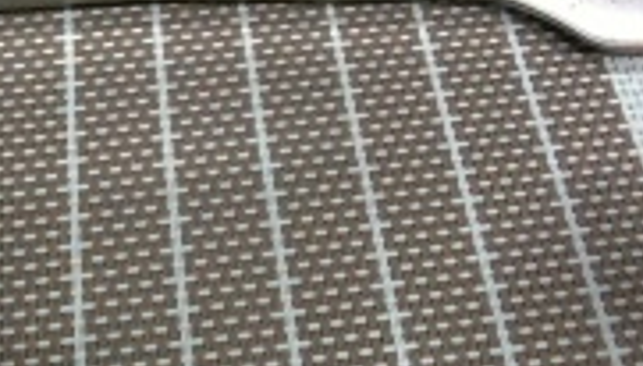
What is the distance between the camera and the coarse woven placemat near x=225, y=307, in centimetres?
9.5

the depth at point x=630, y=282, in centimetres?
10.3

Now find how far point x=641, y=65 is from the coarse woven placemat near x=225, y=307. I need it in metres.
0.069

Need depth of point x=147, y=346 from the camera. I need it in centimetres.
9.2

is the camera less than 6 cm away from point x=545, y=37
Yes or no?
No

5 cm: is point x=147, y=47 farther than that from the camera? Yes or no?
Yes

